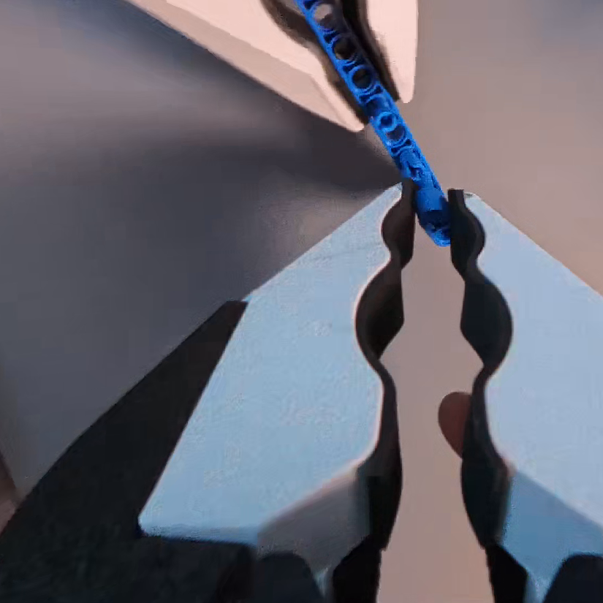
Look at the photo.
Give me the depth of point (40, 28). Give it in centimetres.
Estimated at 19.1 cm.

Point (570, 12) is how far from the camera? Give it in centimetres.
I'd say 14.2 cm.

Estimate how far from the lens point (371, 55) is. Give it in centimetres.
Its depth is about 12.2 cm.

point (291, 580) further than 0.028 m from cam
Yes.

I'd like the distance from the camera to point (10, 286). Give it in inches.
Point (10, 286) sits about 8.7 in away.

